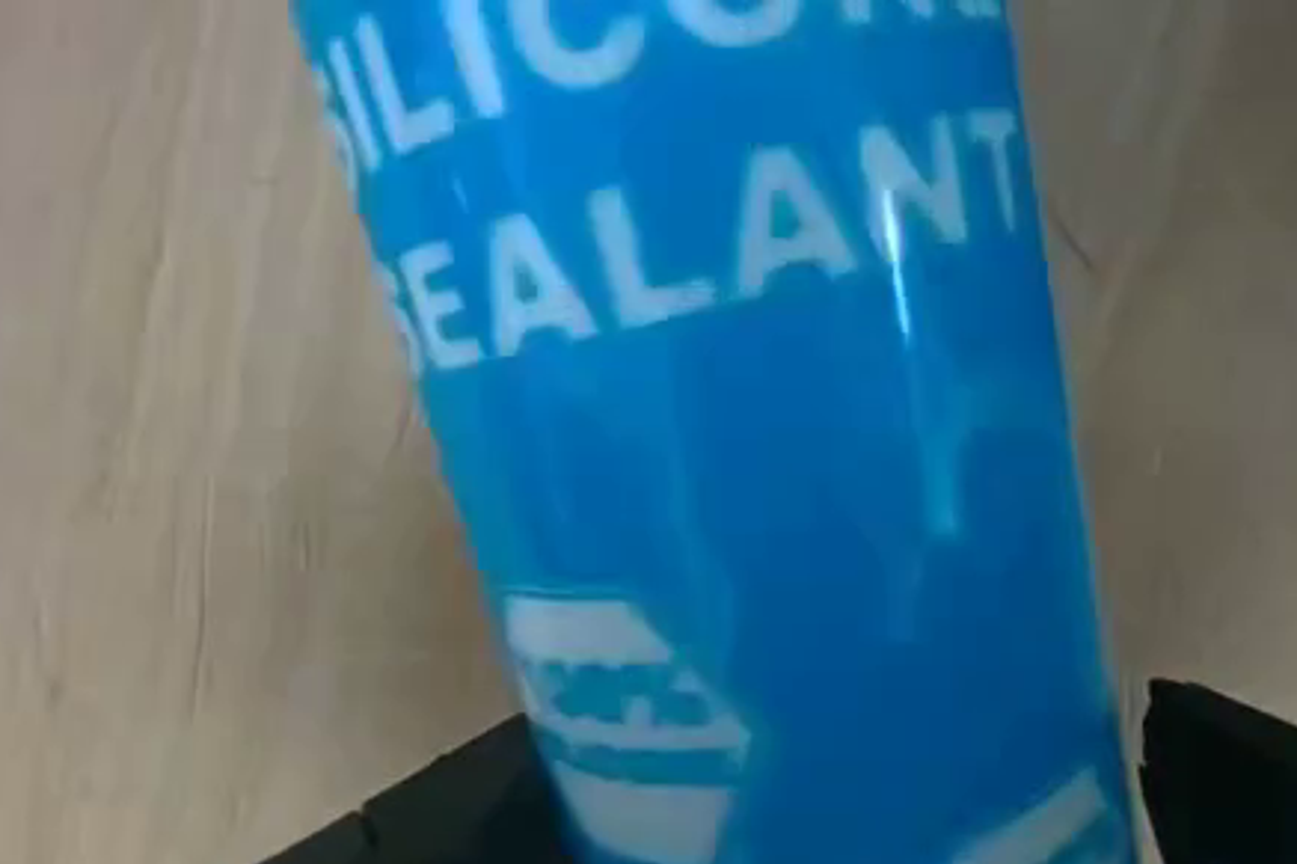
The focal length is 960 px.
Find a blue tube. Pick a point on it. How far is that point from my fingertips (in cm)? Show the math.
Where the fingertips would meet: pixel (859, 711), depth ≈ 11.0 cm
Blue tube: pixel (698, 209), depth ≈ 5.8 cm
Forward = object depth - fingertip depth = 5.8 - 11.0 = -5.2 cm
Right of the fingertips ≈ -1.4 cm
Down from the fingertips ≈ -3.9 cm
Total distance = sqrt(forward^2 + right^2 + down^2) = sqrt((-5.2)^2 + (-1.4)^2 + (-3.9)^2) = 6.6 cm
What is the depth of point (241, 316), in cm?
9.1
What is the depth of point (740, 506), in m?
0.062
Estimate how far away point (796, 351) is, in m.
0.060
